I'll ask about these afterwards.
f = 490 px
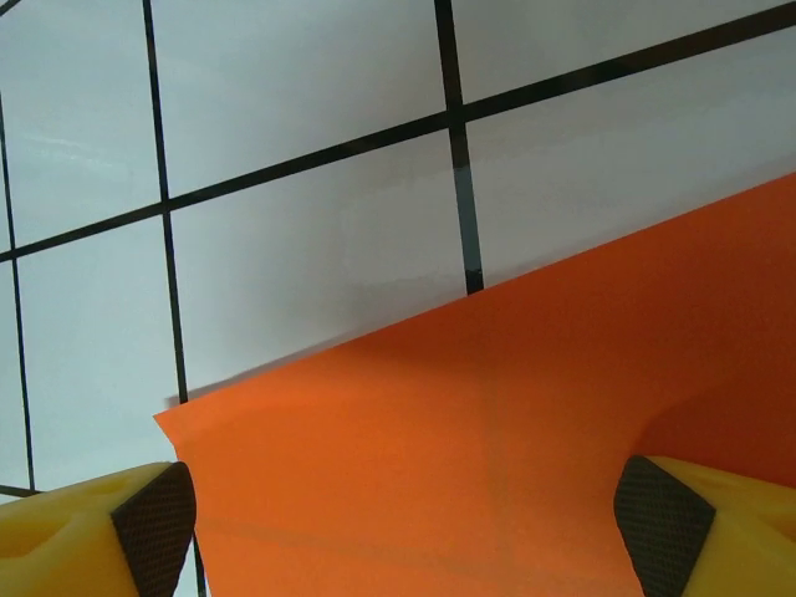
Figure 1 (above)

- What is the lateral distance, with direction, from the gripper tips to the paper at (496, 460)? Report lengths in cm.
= 1.9 to the right
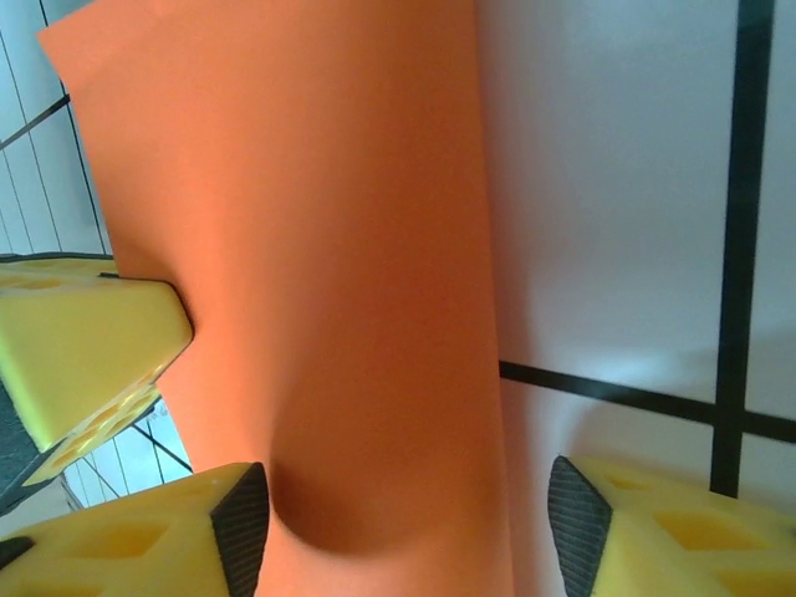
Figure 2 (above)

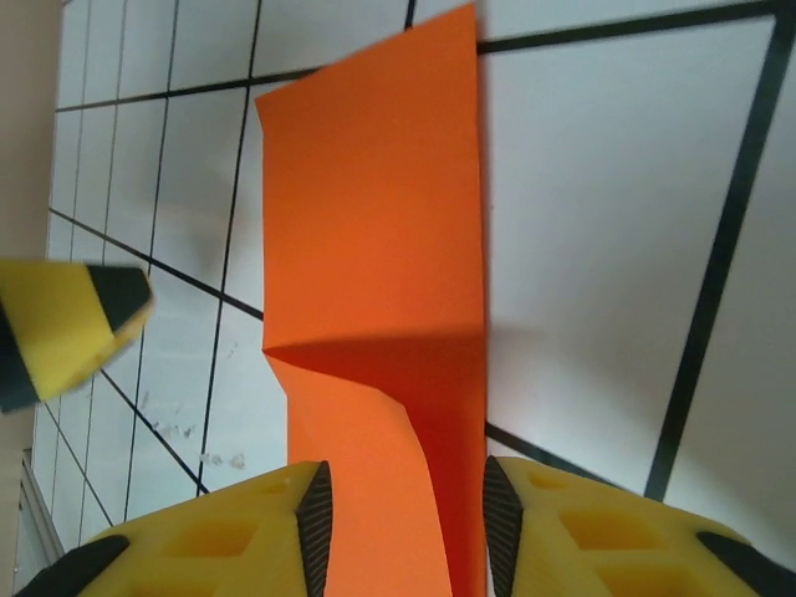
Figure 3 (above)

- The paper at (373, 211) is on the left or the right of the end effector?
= left
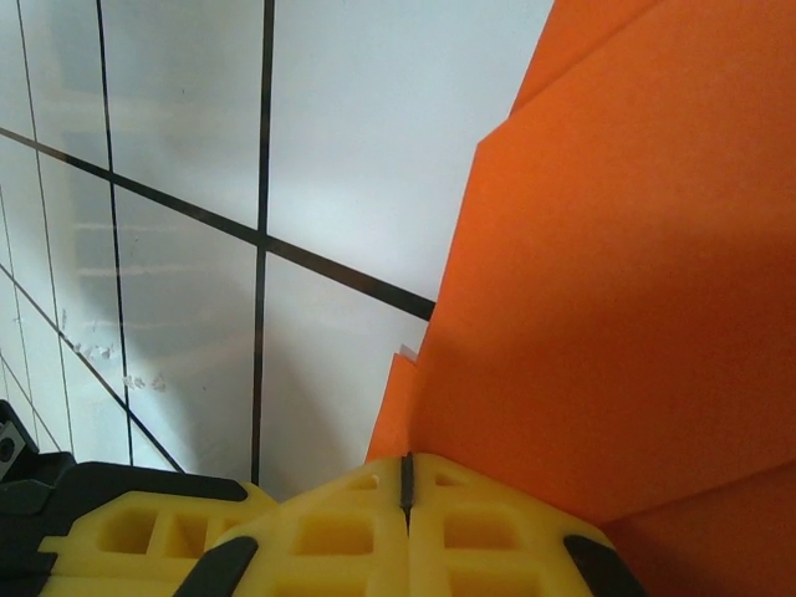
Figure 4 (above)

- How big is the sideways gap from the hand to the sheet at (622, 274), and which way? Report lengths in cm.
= 2.5 to the right
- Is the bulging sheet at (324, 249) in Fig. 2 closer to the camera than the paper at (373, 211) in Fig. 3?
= Yes.
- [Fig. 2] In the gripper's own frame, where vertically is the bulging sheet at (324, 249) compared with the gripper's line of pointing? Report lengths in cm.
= 4.0 up
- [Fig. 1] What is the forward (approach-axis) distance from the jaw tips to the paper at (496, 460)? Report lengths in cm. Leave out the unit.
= 1.2
